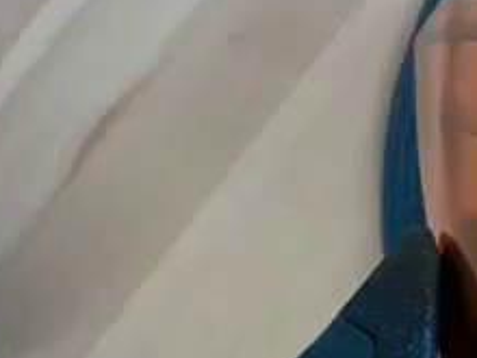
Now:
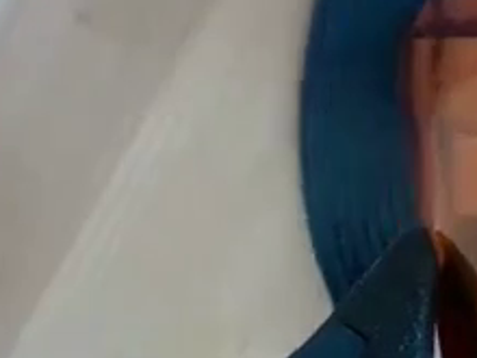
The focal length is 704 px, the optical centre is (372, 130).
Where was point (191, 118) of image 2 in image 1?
[303, 126]
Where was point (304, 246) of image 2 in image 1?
[376, 245]
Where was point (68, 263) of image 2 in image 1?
[189, 233]
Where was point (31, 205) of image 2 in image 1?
[170, 180]
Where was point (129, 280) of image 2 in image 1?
[233, 255]
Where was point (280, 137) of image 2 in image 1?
[369, 151]
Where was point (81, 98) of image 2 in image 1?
[223, 100]
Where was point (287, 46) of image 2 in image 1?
[383, 79]
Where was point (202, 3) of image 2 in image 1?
[324, 38]
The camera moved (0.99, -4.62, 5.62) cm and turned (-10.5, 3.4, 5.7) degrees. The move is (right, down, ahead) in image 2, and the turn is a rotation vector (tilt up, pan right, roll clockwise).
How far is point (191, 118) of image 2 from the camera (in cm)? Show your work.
Same point in image 1: (303, 126)
Lens distortion: small
With the camera's turn undone = (303, 126) rotated by (10.5, -3.4, -5.7) degrees = (252, 4)
Shift in y = 4 - 118 = -114 px
Pixels from centre = 4 - 130 = -126 px
Depth = (focal length · move down - pixels from centre · move ahead) / shift = (704 · (-4.62) - (-126) · 5.62) / (-114) = (-3252.48 - (-708.12)) / (-114) = -2544.36 / (-114) = 22.3 cm
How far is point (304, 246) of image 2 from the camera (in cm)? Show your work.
Same point in image 1: (376, 245)
Lens distortion: small
With the camera's turn undone = (376, 245) rotated by (10.5, -3.4, -5.7) degrees = (339, 116)
Shift in y = 116 - 246 = -130 px
Pixels from centre = 116 - 130 = -14 px
Depth = (focal length · move down - pixels from centre · move ahead) / shift = (704 · (-4.62) - (-14) · 5.62) / (-130) = (-3252.48 - (-78.68)) / (-130) = -3173.8 / (-130) = 24.4 cm
